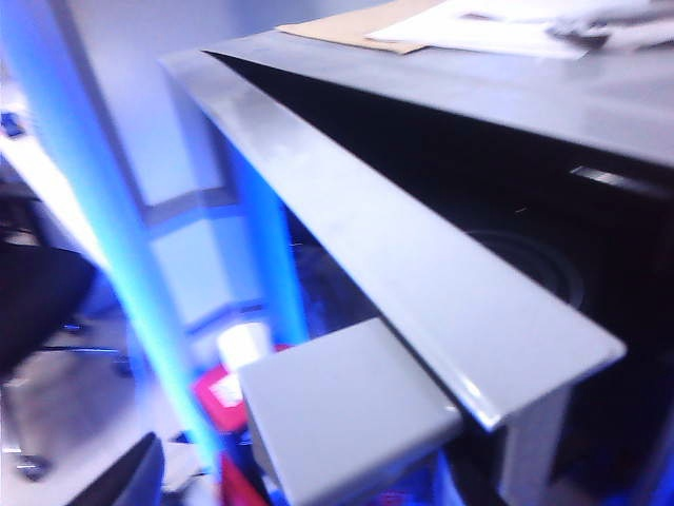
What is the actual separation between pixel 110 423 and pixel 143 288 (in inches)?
27.50

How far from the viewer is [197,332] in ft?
1.653

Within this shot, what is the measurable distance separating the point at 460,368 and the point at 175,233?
417 mm

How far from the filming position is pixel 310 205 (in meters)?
0.141

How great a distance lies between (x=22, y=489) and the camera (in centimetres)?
88.7

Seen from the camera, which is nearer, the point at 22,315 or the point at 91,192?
the point at 91,192

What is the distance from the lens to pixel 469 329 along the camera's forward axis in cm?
9.5

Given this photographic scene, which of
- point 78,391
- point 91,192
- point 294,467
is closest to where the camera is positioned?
point 294,467

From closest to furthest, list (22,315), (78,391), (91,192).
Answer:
(91,192) < (22,315) < (78,391)

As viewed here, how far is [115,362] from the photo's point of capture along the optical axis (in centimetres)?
113.9

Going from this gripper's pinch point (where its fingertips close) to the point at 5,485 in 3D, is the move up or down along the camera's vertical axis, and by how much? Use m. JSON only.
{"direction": "down", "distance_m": 0.407}

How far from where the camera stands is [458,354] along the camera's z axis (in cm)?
9.1

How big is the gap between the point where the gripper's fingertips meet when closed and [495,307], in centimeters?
4.8

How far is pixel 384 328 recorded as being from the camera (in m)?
0.108

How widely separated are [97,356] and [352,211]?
1.219 meters

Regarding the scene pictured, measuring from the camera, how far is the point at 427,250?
0.383 feet

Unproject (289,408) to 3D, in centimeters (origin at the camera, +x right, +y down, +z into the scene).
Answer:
(-1.1, 3.1, 9.4)

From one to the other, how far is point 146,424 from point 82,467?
5.16 inches

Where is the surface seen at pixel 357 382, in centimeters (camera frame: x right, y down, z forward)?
(0.3, 2.7, 9.7)

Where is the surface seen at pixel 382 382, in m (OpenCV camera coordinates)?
(0.008, 0.026, 0.097)

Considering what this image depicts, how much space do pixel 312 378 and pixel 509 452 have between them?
0.040m

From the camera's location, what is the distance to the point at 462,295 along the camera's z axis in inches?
4.05

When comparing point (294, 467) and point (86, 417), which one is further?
point (86, 417)

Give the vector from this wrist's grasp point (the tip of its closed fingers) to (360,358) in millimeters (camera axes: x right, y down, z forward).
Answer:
(13, -14, 6)

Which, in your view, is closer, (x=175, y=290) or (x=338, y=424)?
(x=338, y=424)

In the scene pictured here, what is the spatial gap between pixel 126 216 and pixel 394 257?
375mm

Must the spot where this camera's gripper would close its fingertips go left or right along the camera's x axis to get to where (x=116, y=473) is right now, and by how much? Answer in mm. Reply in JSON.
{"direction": "left", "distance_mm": 30}
